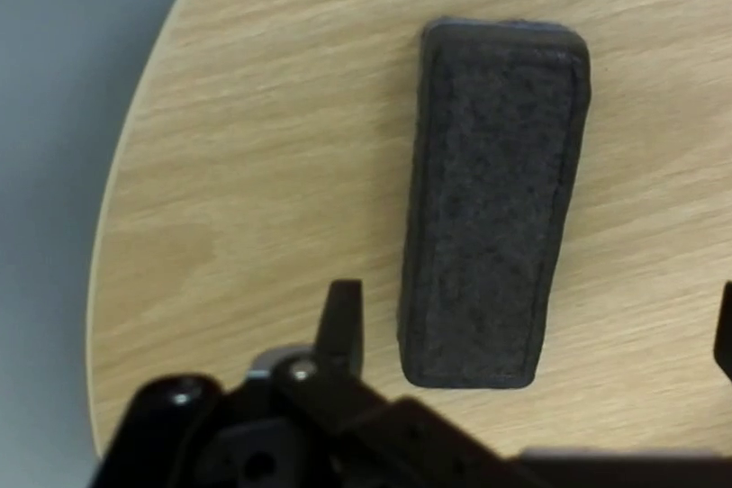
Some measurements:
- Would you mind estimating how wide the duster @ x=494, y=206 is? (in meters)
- 0.052 meters.
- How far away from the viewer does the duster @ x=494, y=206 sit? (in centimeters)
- 21.4 centimeters.
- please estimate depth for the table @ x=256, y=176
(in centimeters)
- 22.8 centimeters.
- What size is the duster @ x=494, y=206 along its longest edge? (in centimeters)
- 13.1 centimeters.
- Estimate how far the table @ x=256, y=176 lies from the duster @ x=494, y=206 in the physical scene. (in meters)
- 0.082 meters.
